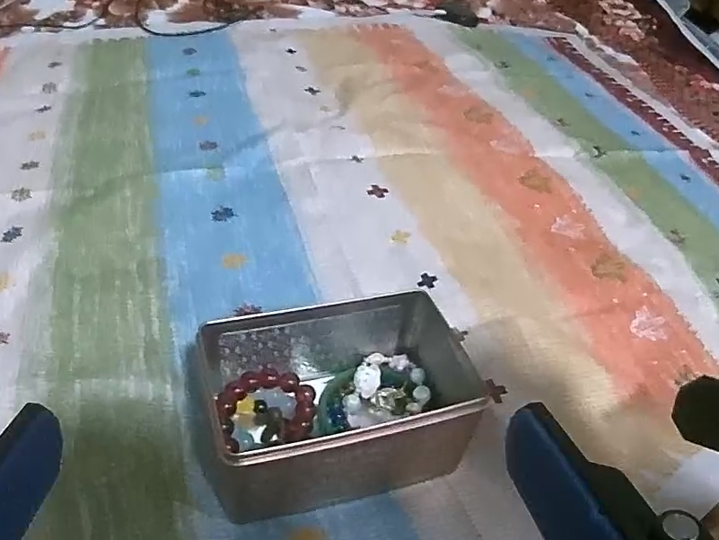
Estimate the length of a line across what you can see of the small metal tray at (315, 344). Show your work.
Physical size: about 11.3 cm
Opposite edges: (326, 303), (357, 498)
Apparent size = sqrt((357 - 326)^2 + (498 - 303)^2) = 197 px
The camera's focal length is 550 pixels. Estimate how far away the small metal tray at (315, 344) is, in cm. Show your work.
Distance from the camera = focal length * physical size / apparent size = 550 * 11.3 / 197 = 31.5 cm
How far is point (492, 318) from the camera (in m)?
0.393
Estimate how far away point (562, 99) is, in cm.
71.9
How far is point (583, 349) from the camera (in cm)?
37.8
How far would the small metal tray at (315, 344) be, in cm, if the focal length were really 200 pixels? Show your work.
Distance from the camera = focal length * physical size / apparent size = 200 * 11.3 / 197 = 11.5 cm
